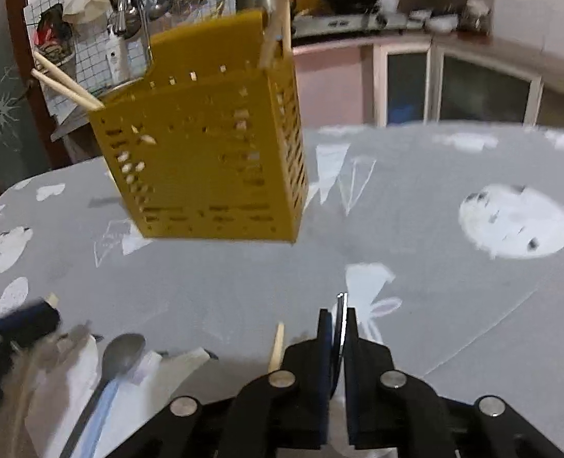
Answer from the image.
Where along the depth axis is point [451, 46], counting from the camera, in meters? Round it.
1.04 meters
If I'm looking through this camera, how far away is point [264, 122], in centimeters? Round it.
19 centimeters
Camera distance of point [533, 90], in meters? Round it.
0.78 meters
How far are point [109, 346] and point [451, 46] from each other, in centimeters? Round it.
144 centimeters
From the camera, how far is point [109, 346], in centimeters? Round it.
19 centimeters
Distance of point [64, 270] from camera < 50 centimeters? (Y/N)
Y
